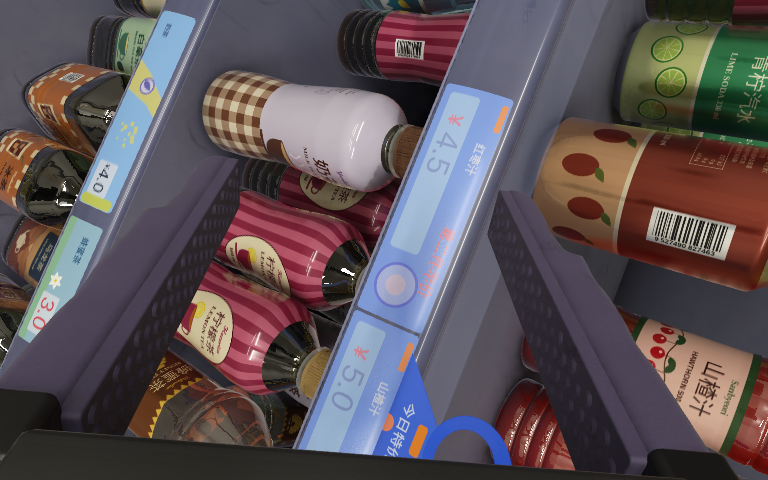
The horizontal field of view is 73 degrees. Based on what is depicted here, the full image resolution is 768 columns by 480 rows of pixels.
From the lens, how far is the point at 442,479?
0.060 m

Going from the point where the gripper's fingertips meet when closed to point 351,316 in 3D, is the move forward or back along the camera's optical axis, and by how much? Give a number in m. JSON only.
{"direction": "forward", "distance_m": 0.090}

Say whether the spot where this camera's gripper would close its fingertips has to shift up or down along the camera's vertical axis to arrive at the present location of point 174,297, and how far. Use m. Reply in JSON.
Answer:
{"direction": "down", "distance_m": 0.025}

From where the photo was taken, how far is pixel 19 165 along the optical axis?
0.528 metres

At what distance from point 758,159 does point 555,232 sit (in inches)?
3.76

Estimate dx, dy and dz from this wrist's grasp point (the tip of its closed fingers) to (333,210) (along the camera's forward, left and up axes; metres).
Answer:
(0.250, 0.035, 0.010)

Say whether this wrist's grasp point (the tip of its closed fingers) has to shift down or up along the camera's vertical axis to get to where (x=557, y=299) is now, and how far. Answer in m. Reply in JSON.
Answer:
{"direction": "down", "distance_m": 0.027}

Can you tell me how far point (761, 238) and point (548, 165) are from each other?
0.096 meters

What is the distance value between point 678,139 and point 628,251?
0.058 metres

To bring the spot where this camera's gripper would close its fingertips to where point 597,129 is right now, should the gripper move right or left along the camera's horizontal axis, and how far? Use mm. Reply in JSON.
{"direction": "right", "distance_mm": 114}

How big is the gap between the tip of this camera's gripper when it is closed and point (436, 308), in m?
0.097

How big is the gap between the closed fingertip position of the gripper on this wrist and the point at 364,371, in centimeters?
11.2

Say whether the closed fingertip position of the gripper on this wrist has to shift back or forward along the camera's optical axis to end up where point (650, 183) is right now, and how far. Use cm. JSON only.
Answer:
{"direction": "forward", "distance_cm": 7.4}

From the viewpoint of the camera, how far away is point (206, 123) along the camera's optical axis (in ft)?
1.413

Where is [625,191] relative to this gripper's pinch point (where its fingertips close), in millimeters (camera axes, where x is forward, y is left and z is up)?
(80, -119, 10)

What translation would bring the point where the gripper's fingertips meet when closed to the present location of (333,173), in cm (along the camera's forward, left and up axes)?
(19.4, 3.0, 3.3)

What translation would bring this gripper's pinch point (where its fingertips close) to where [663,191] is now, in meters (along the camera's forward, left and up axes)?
(0.071, -0.132, 0.009)

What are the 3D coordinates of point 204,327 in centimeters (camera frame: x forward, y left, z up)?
(35.2, 12.1, -5.9)

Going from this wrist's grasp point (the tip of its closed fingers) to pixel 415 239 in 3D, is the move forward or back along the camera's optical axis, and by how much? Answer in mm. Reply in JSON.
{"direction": "forward", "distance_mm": 86}

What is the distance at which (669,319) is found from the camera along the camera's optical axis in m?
0.570
